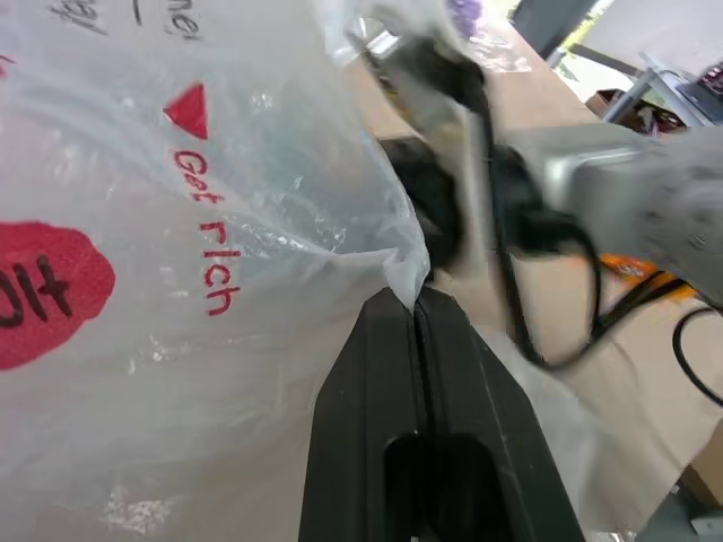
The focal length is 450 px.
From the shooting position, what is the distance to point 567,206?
20.1 centimetres

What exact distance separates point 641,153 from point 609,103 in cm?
104.3

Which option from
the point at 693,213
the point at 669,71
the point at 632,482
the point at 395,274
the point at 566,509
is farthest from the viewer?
the point at 669,71

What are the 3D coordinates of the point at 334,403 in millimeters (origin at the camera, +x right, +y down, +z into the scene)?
(-4, 19, 64)

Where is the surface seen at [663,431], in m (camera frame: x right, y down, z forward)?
(0.206, 0.108, 0.301)

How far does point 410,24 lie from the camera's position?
0.398 ft

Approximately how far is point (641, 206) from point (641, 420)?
0.182 metres

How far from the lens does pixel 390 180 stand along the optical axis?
10.8 cm

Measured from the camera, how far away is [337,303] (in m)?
0.110

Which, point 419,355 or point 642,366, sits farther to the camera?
point 642,366

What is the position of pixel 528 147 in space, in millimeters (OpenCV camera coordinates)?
(76, -57, 202)

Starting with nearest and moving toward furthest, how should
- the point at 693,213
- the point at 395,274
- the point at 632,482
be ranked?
the point at 395,274
the point at 693,213
the point at 632,482

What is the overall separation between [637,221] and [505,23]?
0.614 metres

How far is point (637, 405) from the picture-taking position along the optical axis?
30.5 cm

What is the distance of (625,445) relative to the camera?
0.280 m

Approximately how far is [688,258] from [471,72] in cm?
12.2

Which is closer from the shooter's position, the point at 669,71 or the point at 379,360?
the point at 379,360

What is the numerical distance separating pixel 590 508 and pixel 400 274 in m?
0.232

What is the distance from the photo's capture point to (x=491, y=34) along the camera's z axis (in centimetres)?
61.1

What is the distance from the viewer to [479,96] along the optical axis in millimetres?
135

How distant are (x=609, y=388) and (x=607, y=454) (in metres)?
0.049

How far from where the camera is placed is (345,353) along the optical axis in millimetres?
73

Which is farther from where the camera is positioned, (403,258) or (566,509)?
(403,258)
